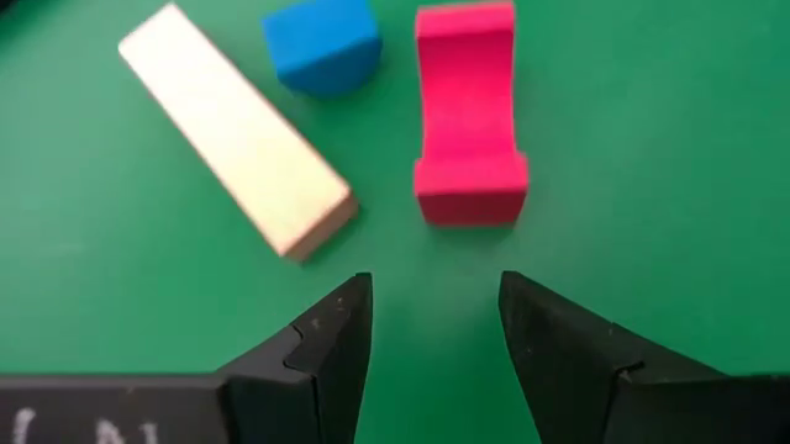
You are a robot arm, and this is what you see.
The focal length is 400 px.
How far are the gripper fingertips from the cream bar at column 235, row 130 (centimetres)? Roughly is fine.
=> 9 cm
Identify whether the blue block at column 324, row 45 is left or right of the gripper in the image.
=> left
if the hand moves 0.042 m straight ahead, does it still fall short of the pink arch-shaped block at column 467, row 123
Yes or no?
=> no
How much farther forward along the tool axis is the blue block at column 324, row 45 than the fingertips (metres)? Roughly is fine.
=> 0.06 m
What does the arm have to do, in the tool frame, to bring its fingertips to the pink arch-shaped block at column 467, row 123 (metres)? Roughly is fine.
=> right by 0.01 m, up by 0.04 m, forward by 0.03 m
